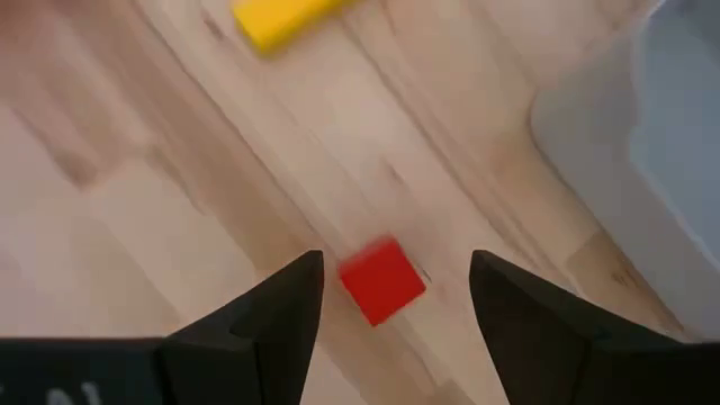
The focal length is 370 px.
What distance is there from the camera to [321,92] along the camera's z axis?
7.30 inches

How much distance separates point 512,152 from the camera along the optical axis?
7.77 inches

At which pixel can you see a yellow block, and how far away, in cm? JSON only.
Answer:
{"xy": [287, 19], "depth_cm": 17.3}

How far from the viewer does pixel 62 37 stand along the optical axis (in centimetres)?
17.1

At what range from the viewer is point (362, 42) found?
0.189 meters

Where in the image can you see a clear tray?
(664, 135)

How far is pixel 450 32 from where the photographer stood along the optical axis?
0.194 meters

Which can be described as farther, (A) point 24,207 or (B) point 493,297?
(A) point 24,207

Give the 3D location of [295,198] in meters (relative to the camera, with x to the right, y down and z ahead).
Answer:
(-0.035, -0.003, 0.183)

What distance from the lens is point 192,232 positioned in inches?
6.96

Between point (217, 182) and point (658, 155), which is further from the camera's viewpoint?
point (658, 155)

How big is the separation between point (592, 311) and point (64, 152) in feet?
0.707

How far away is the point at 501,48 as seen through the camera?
0.648ft

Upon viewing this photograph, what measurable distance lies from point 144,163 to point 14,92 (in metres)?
0.066

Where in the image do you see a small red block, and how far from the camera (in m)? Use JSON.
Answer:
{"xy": [383, 279], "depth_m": 0.172}

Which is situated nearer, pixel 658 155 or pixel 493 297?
pixel 493 297

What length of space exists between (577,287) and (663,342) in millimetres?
162

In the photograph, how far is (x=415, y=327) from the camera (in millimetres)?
189

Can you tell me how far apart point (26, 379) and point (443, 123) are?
0.184 meters

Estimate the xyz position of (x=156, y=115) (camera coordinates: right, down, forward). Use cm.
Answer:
(-10.1, -4.4, 17.6)
